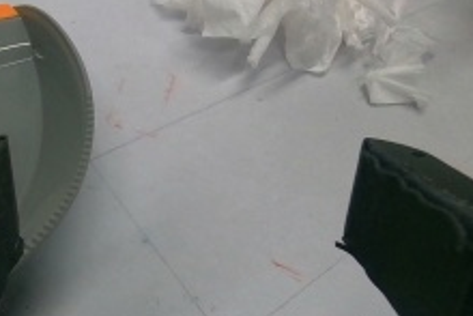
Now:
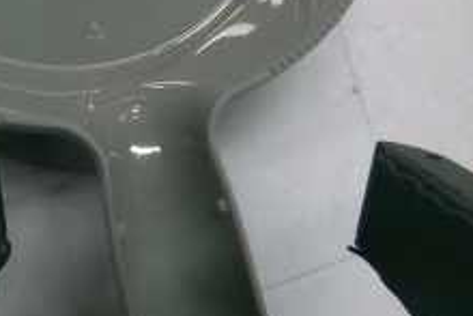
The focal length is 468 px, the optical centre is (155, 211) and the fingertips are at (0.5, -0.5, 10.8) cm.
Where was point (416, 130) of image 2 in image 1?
[208, 254]
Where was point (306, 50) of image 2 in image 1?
[58, 217]
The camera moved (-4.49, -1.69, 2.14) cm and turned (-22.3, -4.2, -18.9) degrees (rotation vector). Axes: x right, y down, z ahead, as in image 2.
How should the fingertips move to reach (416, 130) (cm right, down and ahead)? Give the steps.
Same point in image 1: (208, 254)
Lens distortion: small
Without the rotation = (208, 254) rotated by (22.3, 4.2, 18.9) degrees = (259, 92)
Parallax in x = 259 - 416 = -157 px
Pixels from centre = 259 - 155 = 104 px
Depth = (focal length * move right - pixels from centre * move ahead) / parallax = (468 * (-4.49) - 104 * 2.14) / (-157) = (-2101.32 - 222.56) / (-157) = -2323.88 / (-157) = 14.8 cm
Right of the camera = (x - centre x) * depth / focal length = (416 - 155) * 14.8 / 468 = 8.3 cm
Down from the camera = (y - centre y) * depth / focal length = (130 - 211) * 14.8 / 468 = -2.6 cm
Offset = (right, down, depth) - fingertips = (8.3, -2.6, 14.8) - (0.5, -0.5, 10.8) = (7.8, -2.1, 4.0) cm
Would the fingertips close on that exact spot? no
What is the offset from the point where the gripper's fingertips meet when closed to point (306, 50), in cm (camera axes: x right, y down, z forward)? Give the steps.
Same point in image 1: (58, 217)
Lens distortion: small
Without the rotation = (58, 217) rotated by (22.3, 4.2, 18.9) degrees = (121, 1)
Parallax in x = 121 - 306 = -185 px
Pixels from centre = 121 - 155 = -34 px
Depth = (focal length * move right - pixels from centre * move ahead) / parallax = (468 * (-4.49) - (-34) * 2.14) / (-185) = (-2101.32 - (-72.76)) / (-185) = -2028.56 / (-185) = 11.0 cm
Right of the camera = (x - centre x) * depth / focal length = (306 - 155) * 11.0 / 468 = 3.5 cm
Down from the camera = (y - centre y) * depth / focal length = (50 - 211) * 11.0 / 468 = -3.8 cm
Offset = (right, down, depth) - fingertips = (3.5, -3.8, 11.0) - (0.5, -0.5, 10.8) = (3.0, -3.3, 0.2) cm
Would the fingertips close on that exact spot? no
